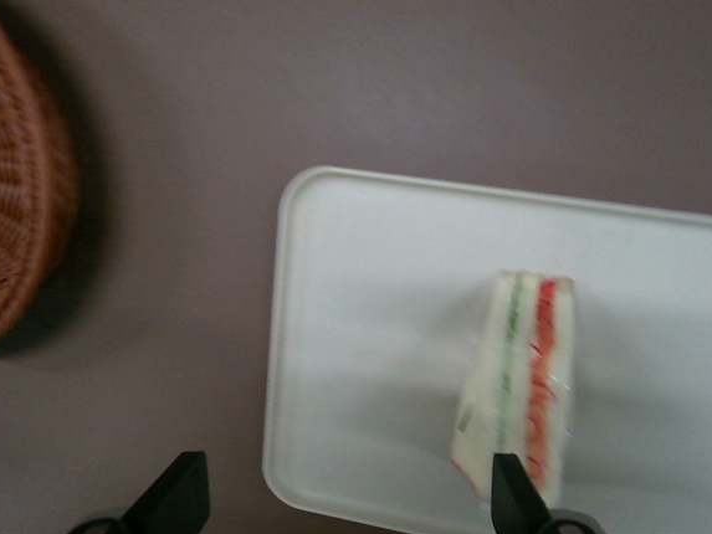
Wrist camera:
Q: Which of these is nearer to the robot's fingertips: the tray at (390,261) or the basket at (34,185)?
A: the tray
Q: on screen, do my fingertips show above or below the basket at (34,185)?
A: below
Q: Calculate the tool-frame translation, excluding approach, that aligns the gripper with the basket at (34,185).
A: left 21.3 cm / up 10.3 cm
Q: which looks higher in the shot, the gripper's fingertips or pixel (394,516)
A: the gripper's fingertips
